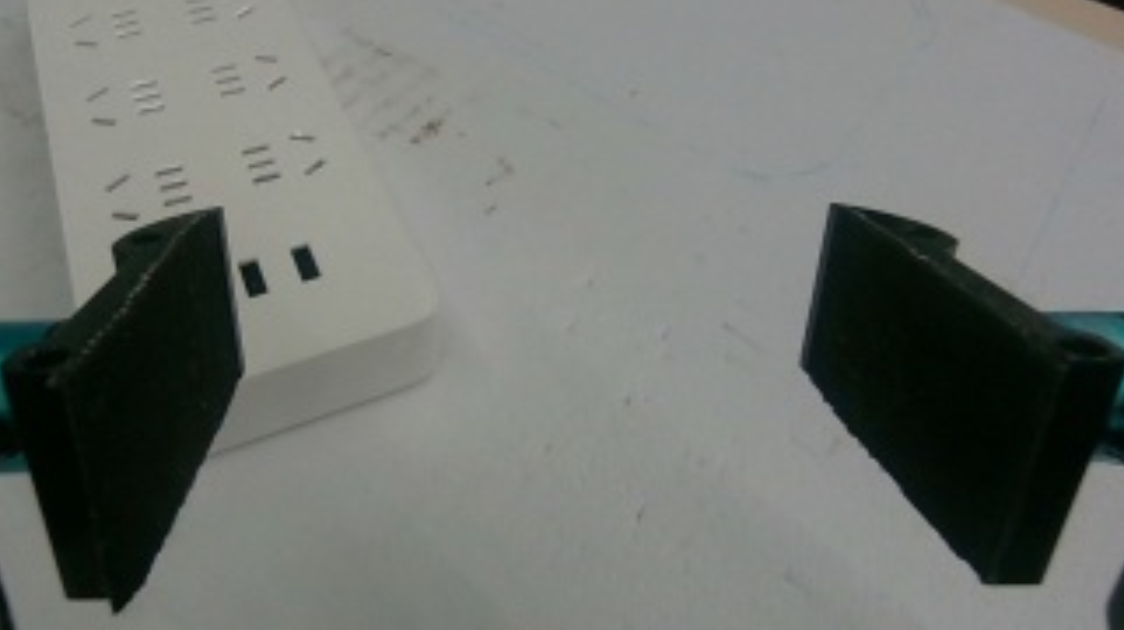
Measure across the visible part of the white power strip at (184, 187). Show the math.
True size ≈ 8.8 cm
Endpoints: (66, 249), (337, 109)
Apparent size = √((337 − 66)² + (249 − 109)²) = 305 px
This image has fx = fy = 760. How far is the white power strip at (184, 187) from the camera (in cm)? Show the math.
Distance = focal length × true size / apparent size = 760 × 8.8 / 305 = 21.9 cm
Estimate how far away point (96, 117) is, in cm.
23.2
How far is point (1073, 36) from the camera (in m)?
0.35
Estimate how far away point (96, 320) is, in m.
0.08
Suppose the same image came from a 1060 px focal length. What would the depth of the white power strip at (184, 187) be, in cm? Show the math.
Distance = focal length × true size / apparent size = 1060 × 8.8 / 305 = 30.6 cm
